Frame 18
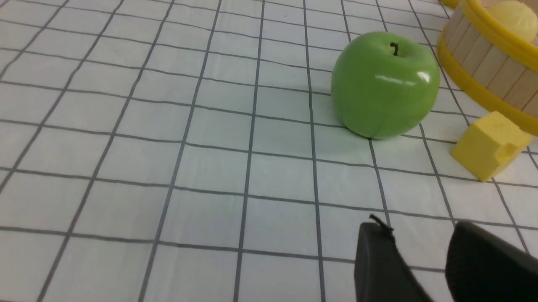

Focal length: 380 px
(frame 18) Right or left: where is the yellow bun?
right
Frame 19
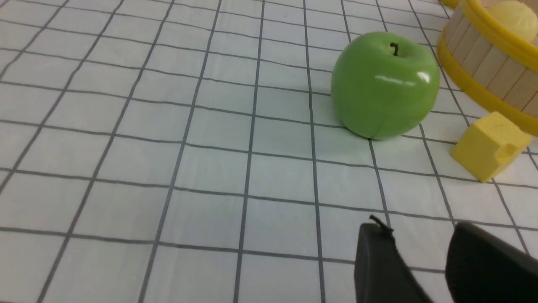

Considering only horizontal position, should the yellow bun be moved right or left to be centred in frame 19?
left
